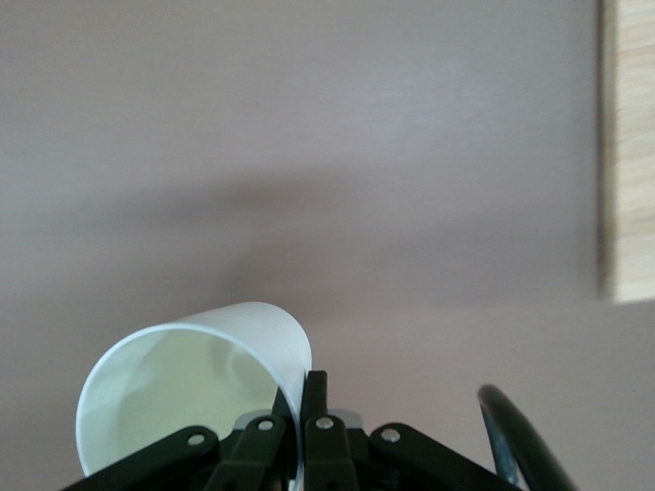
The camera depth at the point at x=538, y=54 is 283 millimetres.
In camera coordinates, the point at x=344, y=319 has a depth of 330 millimetres.
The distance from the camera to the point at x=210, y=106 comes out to 294 millimetres.
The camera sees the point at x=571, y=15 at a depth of 277 millimetres.
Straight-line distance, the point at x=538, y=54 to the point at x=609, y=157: 92 millimetres.
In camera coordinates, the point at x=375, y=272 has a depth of 322 millimetres.
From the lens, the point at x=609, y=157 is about 292 millimetres away.
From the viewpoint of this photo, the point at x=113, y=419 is 145 millimetres away.
